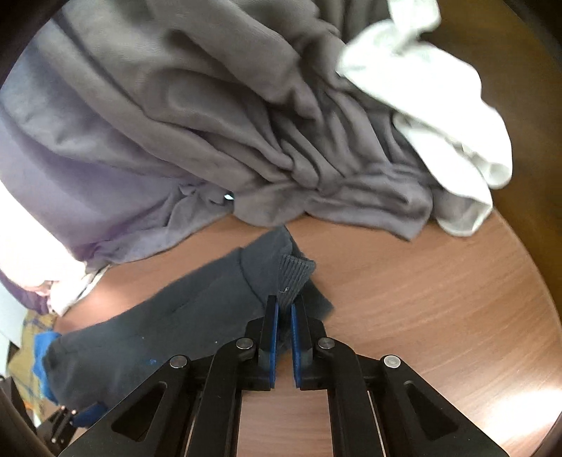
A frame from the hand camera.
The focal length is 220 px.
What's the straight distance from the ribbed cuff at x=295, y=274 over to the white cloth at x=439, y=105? They're about 15.7 centimetres apart.
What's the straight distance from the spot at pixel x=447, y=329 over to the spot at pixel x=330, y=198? They're about 15.9 centimetres apart.
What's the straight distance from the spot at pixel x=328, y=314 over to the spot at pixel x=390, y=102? They're about 16.8 centimetres apart.
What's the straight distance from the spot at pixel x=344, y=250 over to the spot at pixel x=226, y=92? They're about 17.1 centimetres apart.
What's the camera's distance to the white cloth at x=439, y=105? The camera is 10.2 centimetres from the white cloth at x=439, y=105.
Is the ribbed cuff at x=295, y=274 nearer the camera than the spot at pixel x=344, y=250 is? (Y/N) Y.
